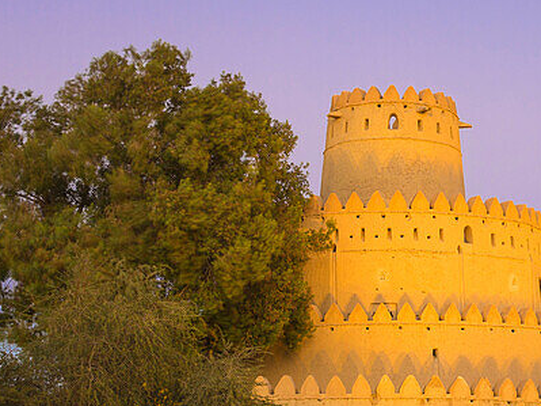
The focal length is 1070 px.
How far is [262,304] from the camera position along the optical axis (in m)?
32.2

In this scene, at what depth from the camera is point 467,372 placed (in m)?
33.5

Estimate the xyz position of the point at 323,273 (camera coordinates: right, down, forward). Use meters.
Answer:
(1.82, 2.41, 36.82)

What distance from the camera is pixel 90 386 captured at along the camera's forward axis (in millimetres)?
18635

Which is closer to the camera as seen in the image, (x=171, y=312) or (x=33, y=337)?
(x=171, y=312)

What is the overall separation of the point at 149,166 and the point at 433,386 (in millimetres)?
10630

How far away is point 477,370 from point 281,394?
7.11 meters

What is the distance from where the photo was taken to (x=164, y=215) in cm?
3073

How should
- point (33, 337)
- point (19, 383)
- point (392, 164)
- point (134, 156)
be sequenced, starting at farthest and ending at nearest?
point (392, 164)
point (134, 156)
point (33, 337)
point (19, 383)

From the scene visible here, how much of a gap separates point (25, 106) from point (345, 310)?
480 inches

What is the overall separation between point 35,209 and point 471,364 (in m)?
14.3

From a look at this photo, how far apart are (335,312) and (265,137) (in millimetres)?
6038

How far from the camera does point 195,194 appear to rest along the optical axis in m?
30.8

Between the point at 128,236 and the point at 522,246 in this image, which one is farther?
the point at 522,246

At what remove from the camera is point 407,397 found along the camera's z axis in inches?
1177

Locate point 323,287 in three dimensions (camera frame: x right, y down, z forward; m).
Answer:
(1.81, 2.86, 36.70)

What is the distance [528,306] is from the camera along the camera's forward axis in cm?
3759

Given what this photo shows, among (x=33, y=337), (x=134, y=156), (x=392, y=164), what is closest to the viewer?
(x=33, y=337)

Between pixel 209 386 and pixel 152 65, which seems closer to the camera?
pixel 209 386

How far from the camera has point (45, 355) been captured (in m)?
19.4

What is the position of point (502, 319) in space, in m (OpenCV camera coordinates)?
(7.51, 3.82, 34.32)

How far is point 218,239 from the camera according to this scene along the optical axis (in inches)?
1219

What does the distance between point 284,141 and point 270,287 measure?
4.91 m
